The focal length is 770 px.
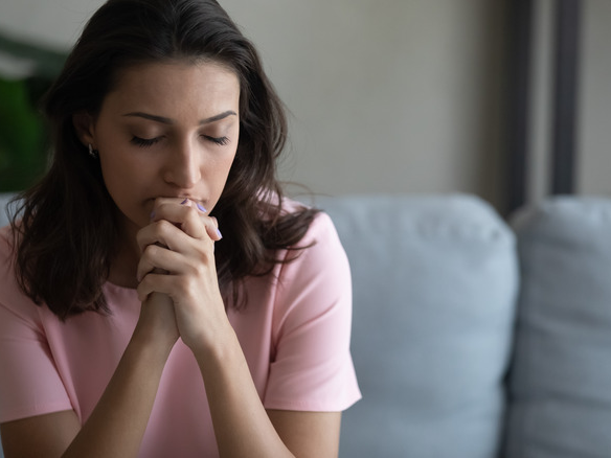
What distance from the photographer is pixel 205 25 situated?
941 millimetres

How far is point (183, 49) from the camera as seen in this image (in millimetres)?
921

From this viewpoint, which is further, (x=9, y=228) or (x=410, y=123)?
(x=410, y=123)

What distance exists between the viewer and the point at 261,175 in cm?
110

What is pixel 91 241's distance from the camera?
110cm

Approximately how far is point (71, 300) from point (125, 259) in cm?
11

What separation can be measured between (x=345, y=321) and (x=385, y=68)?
68.5 inches

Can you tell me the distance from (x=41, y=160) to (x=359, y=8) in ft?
4.01

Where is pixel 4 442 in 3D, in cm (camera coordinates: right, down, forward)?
(-42, 30, 106)

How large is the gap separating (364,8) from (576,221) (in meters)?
1.42

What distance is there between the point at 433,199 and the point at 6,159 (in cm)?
114

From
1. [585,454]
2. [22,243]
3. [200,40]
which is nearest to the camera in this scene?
[200,40]

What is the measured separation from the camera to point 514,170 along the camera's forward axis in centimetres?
275

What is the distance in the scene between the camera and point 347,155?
106 inches

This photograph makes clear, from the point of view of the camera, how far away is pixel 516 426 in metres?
1.47

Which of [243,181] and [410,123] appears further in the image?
[410,123]

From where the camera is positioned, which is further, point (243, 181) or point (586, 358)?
point (586, 358)

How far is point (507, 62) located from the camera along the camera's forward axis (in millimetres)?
2795

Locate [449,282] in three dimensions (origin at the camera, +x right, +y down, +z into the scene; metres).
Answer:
(0.27, 0.10, 1.44)

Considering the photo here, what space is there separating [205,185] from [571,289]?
2.69 feet

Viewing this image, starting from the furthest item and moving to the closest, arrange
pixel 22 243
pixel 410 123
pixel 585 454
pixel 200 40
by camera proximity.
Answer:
pixel 410 123 > pixel 585 454 > pixel 22 243 > pixel 200 40

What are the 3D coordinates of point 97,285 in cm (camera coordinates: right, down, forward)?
(-30, 8, 109)

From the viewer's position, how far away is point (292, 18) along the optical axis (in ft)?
8.50
